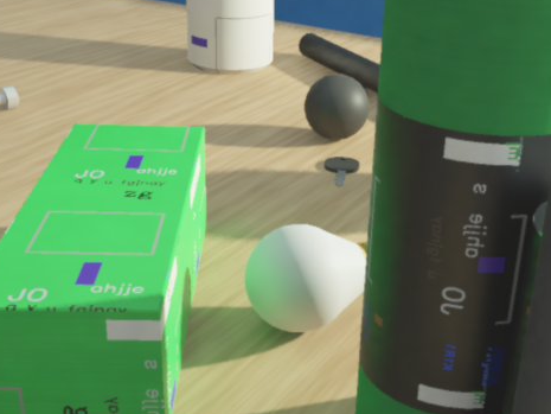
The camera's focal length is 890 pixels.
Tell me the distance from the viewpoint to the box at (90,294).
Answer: about 350 mm
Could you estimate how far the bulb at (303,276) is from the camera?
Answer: about 419 mm
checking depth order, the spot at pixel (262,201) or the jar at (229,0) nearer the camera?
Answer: the spot at pixel (262,201)
